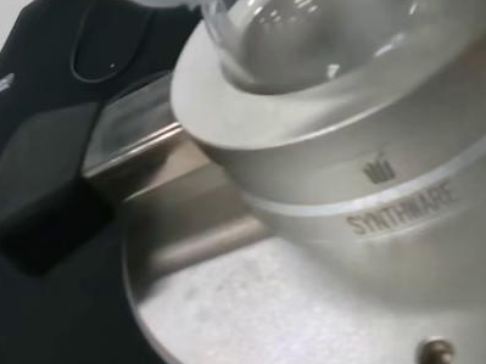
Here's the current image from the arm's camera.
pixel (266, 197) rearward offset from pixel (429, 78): 0.026 m
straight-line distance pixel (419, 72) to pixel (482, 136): 0.017 m
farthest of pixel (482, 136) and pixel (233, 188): pixel (233, 188)
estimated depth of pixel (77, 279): 0.353 m
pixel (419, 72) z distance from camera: 0.117 m
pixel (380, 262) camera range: 0.132 m
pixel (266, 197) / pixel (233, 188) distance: 0.023 m
